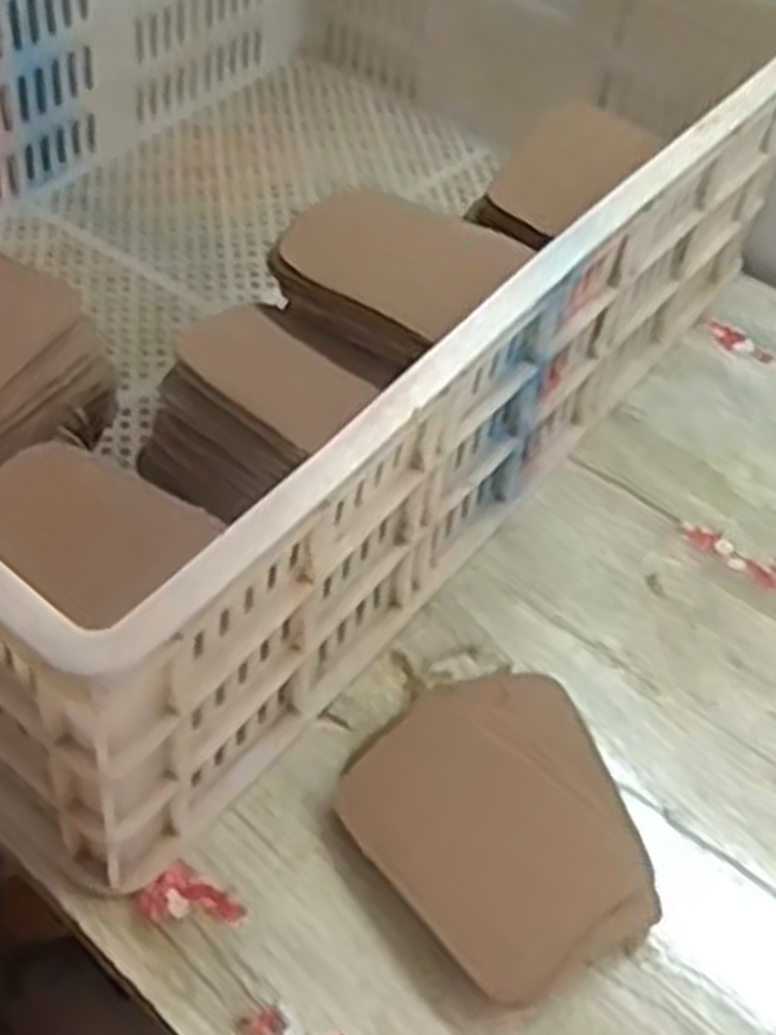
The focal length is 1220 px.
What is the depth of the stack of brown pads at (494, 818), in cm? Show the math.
Edge pixels: (415, 698), (593, 964)
Actual size ≈ 13.9 cm
Size in the image = √((593 − 415)² + (964 − 698)²) = 320 px
Distance = focal length × actual size / size in the image = 1220 × 13.9 / 320 = 53.0 cm
